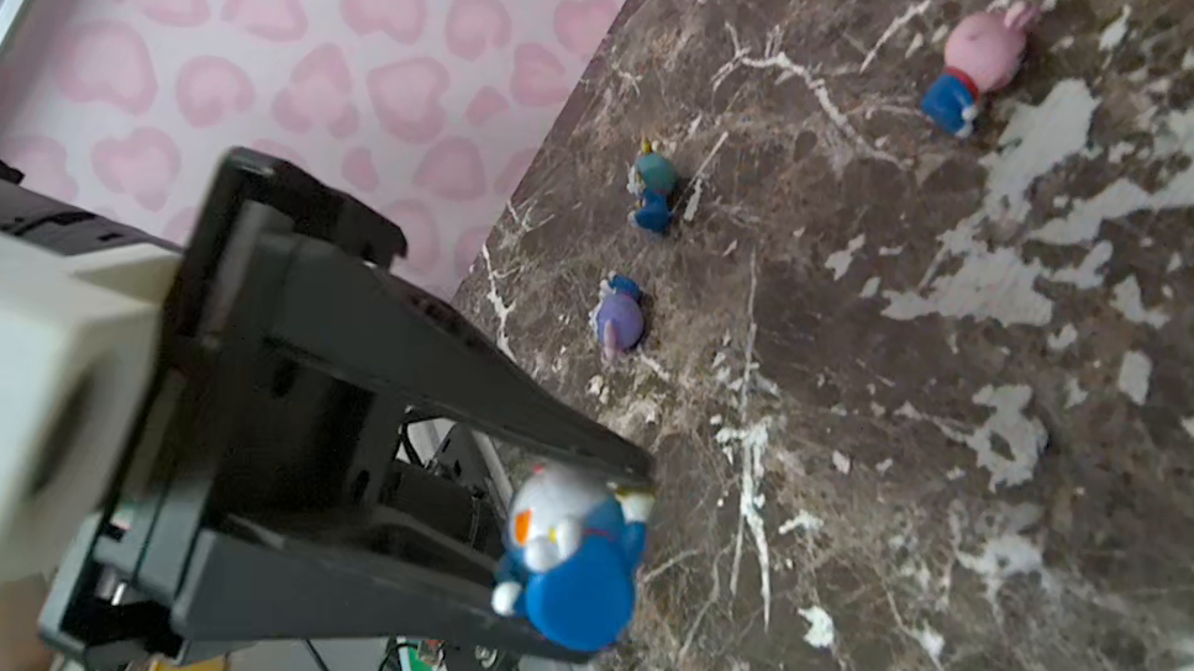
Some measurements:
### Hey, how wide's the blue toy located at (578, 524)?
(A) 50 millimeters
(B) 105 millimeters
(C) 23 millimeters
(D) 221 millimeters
C

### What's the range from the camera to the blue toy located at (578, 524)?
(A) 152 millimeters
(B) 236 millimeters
A

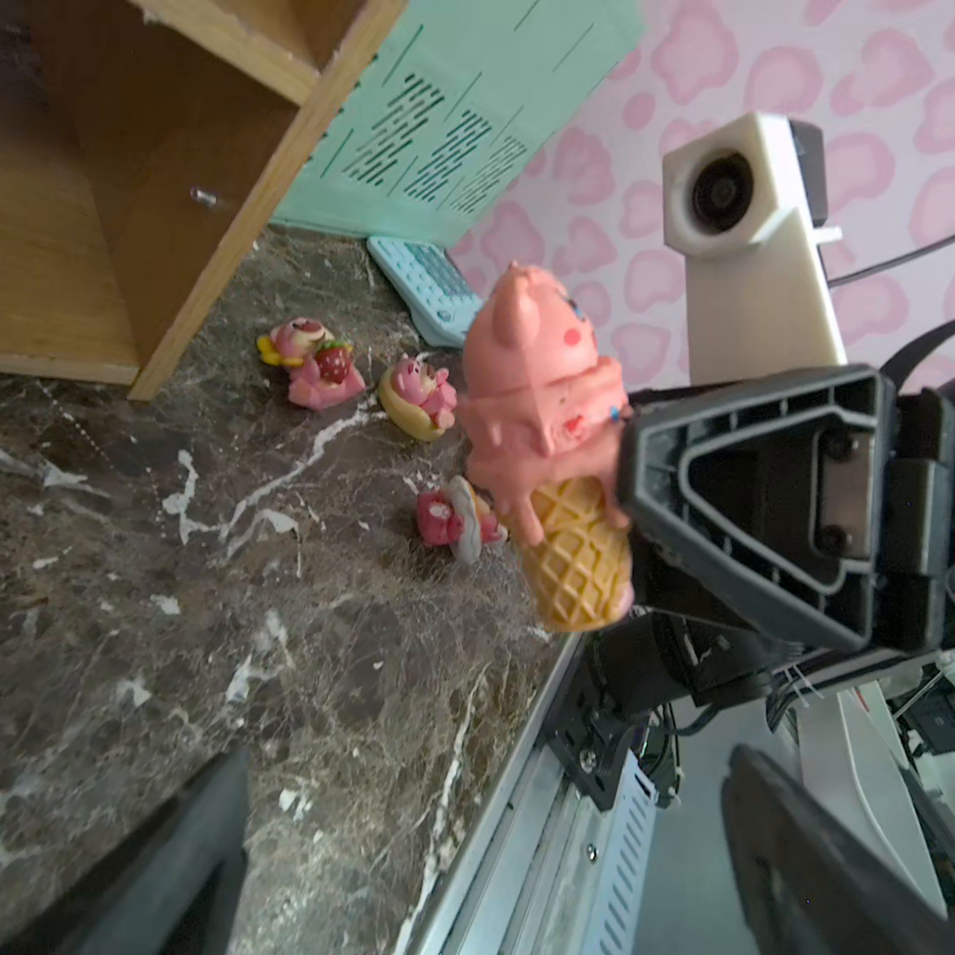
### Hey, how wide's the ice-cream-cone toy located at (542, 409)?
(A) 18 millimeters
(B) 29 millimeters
B

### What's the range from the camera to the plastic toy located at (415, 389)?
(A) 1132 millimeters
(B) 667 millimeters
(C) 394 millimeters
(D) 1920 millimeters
C

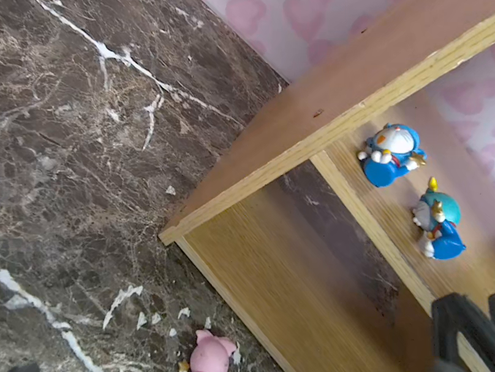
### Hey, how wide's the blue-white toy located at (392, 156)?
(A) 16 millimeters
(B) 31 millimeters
B

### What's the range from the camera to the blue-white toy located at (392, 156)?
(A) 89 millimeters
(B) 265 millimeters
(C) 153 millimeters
B

